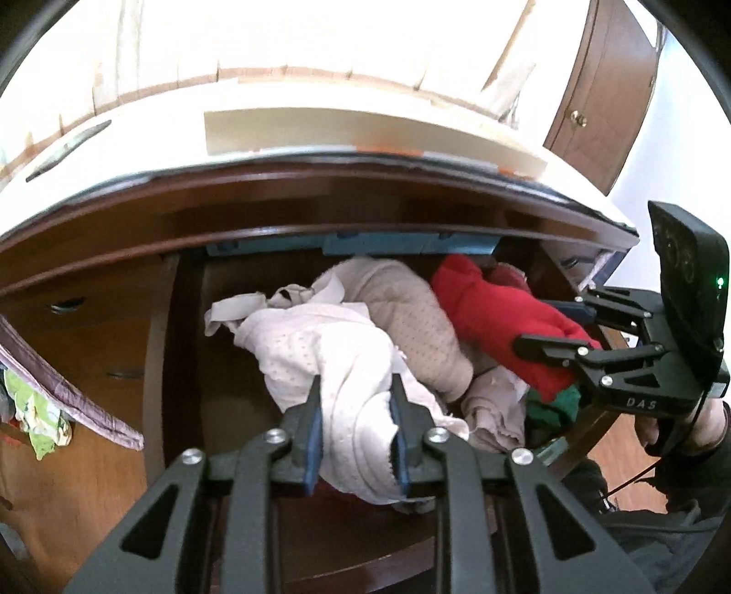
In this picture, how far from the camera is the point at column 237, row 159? Around 118mm.
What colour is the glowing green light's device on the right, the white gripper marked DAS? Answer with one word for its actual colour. Black
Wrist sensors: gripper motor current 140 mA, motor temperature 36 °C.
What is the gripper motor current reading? The gripper motor current is 140 mA.
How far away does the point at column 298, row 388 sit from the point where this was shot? Around 118mm.
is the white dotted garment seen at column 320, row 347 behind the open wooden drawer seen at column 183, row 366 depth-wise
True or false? False.
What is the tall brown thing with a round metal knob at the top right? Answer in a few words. A wooden door
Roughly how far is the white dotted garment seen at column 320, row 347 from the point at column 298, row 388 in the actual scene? Around 23mm.
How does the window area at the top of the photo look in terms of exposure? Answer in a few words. Very bright and overexposed
